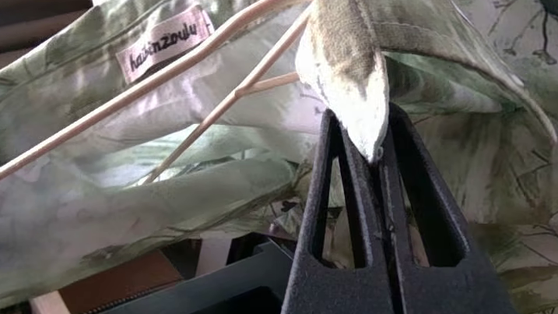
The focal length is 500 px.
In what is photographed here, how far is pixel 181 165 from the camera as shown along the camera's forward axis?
291 millimetres

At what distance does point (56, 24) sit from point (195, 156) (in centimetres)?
138.2

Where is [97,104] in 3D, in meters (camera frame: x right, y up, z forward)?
(-0.089, 0.026, 0.256)

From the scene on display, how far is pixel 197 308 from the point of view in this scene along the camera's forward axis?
1.610 ft

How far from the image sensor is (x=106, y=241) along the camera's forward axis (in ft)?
0.926

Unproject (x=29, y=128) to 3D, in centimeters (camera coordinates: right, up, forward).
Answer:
(-12.4, 1.4, 26.3)

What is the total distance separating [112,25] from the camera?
24.4cm

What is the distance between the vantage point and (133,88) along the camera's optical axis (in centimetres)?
22.5

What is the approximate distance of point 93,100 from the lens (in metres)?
0.256

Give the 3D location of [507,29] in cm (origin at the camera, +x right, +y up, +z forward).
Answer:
(11.6, 6.5, 24.3)

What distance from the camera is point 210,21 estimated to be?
0.752 feet

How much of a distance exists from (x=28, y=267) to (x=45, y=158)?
58 millimetres

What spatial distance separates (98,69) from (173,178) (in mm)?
70

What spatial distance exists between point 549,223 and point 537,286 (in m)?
0.055

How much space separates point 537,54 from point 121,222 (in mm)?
234

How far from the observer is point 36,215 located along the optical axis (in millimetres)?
277

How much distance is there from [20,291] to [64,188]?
0.056 m

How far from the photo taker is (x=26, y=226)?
0.276 meters
